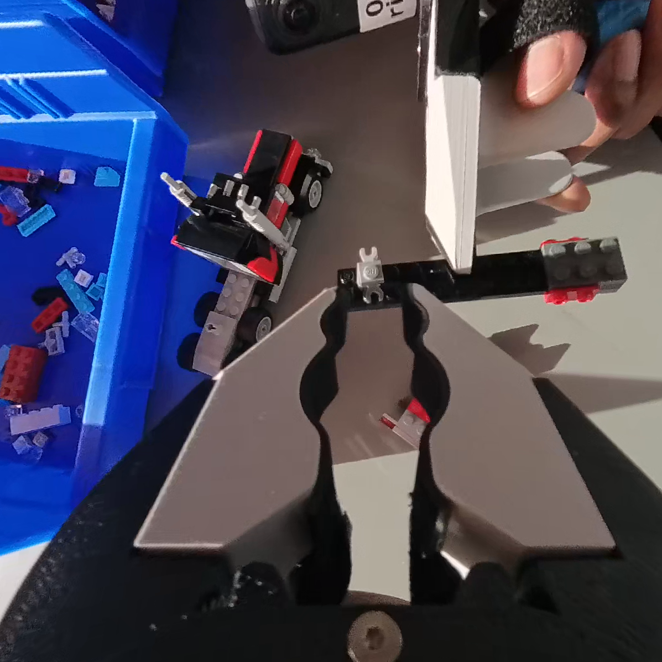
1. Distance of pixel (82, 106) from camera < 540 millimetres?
Yes.
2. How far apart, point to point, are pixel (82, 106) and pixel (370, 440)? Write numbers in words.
Two hundred twenty-three millimetres.
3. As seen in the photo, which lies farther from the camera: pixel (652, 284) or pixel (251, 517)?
Pixel (652, 284).
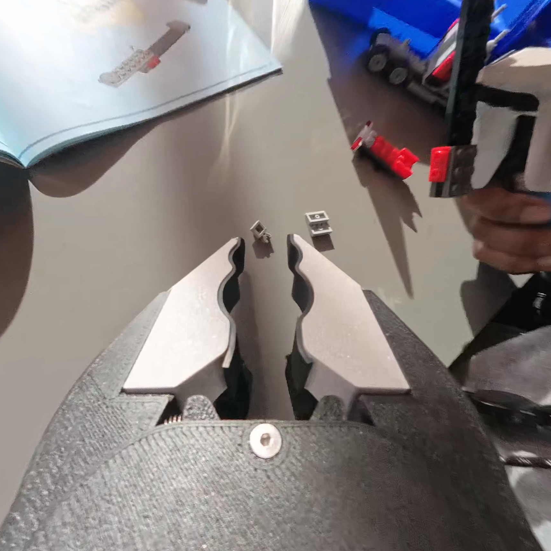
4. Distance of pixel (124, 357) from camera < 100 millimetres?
Yes.
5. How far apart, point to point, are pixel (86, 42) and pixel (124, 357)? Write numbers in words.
Two hundred millimetres.
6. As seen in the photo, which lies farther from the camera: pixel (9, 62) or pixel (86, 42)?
Pixel (86, 42).
